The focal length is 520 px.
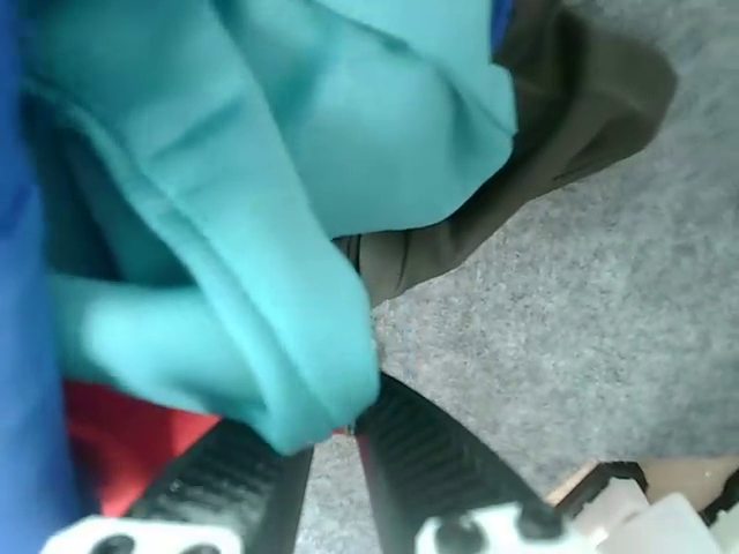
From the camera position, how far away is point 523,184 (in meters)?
0.149

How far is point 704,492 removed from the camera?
22.1 centimetres

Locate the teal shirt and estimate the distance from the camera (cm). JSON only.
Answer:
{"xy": [290, 173], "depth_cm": 7.8}

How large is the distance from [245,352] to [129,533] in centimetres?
3.0

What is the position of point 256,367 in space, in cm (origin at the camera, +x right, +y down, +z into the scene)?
(-1.5, 1.2, 7.0)

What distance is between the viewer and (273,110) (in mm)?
87

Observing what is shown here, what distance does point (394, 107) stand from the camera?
9.6 cm

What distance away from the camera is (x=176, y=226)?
6.8 cm

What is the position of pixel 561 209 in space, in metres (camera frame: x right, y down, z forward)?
(0.067, -0.024, 0.181)

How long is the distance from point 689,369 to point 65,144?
21.2 centimetres

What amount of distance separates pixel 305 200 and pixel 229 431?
49 millimetres

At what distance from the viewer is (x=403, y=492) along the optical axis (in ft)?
0.283

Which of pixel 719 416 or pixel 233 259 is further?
pixel 719 416

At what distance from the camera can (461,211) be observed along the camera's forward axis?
15.8cm

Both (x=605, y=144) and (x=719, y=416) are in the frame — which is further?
(x=719, y=416)

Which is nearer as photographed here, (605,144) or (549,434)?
(605,144)

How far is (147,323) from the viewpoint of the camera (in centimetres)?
7.1

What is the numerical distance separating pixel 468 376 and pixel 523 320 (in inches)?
1.23
